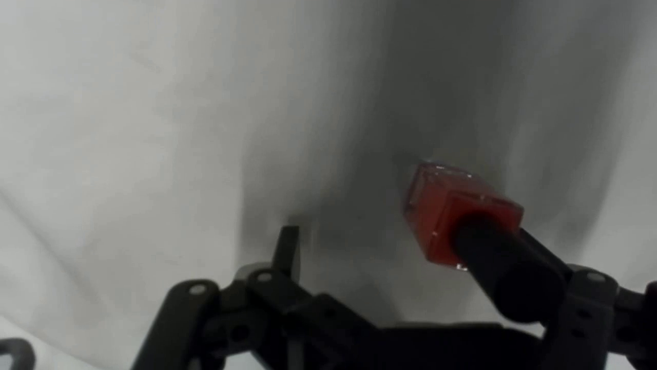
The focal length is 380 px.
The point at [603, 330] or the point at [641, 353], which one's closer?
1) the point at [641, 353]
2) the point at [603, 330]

2

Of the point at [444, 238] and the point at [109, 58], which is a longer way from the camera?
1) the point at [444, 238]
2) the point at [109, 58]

2

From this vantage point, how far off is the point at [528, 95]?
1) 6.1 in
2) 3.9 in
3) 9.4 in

1

